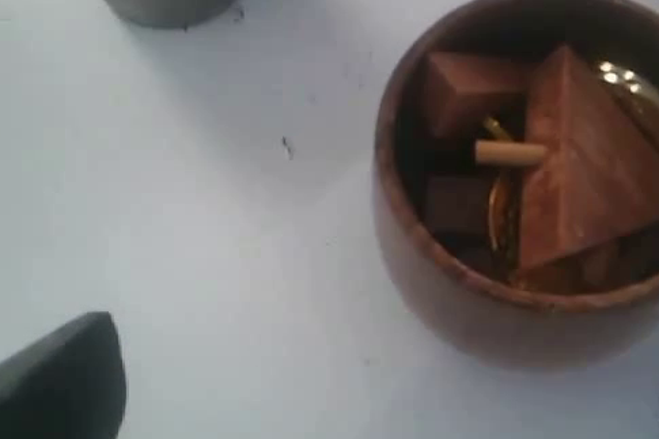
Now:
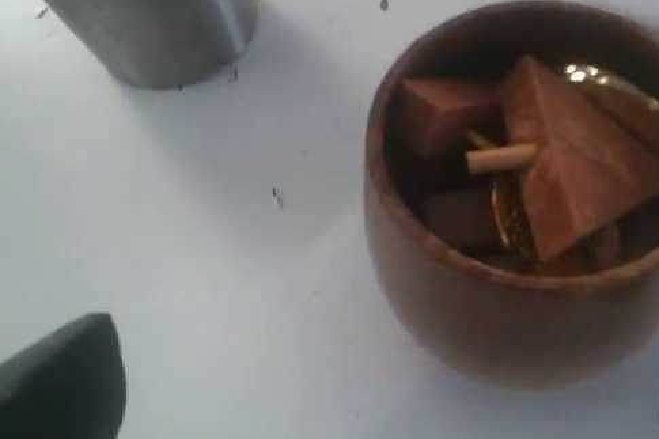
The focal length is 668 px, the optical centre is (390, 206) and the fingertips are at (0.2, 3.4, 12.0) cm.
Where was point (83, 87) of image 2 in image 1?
[85, 24]
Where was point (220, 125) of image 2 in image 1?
[227, 68]
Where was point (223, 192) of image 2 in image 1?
[233, 140]
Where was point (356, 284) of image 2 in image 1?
[367, 240]
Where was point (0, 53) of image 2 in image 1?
out of view
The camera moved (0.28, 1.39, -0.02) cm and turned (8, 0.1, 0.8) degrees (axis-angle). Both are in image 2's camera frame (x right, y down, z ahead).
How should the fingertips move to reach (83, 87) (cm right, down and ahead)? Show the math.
Same point in image 1: (85, 24)
Lens distortion: small
Without the rotation = (85, 24) rotated by (-8, -0.1, -0.8) degrees = (90, 125)
Shift in y = 125 - 87 = 38 px
Pixels from centre = 125 - 206 = -81 px
Depth = (focal length * move down - pixels from centre * move ahead) / shift = (668 * 1.39 - (-81) * (-0.02)) / 38 = (928.52 - 1.62) / 38 = 926.9 / 38 = 24.4 cm
Right of the camera = (x - centre x) * depth / focal length = (83 - 390) * 24.4 / 668 = -11.2 cm
Down from the camera = (y - centre y) * depth / focal length = (87 - 206) * 24.4 / 668 = -4.3 cm
Offset = (right, down, depth) - fingertips = (-11.2, -4.3, 24.4) - (0.2, 3.4, 12.0) = (-11.4, -7.7, 12.4) cm
Between the fingers? no
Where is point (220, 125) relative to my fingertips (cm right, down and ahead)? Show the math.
Same point in image 1: (227, 68)
Lens distortion: small
Without the rotation = (227, 68) rotated by (-8, -0.1, -0.8) degrees = (228, 165)
Shift in y = 165 - 125 = 40 px
Pixels from centre = 165 - 206 = -41 px
Depth = (focal length * move down - pixels from centre * move ahead) / shift = (668 * 1.39 - (-41) * (-0.02)) / 40 = (928.52 - 0.82) / 40 = 927.7 / 40 = 23.2 cm
Right of the camera = (x - centre x) * depth / focal length = (220 - 390) * 23.2 / 668 = -5.9 cm
Down from the camera = (y - centre y) * depth / focal length = (125 - 206) * 23.2 / 668 = -2.8 cm
Offset = (right, down, depth) - fingertips = (-5.9, -2.8, 23.2) - (0.2, 3.4, 12.0) = (-6.1, -6.2, 11.2) cm
Between the fingers? no
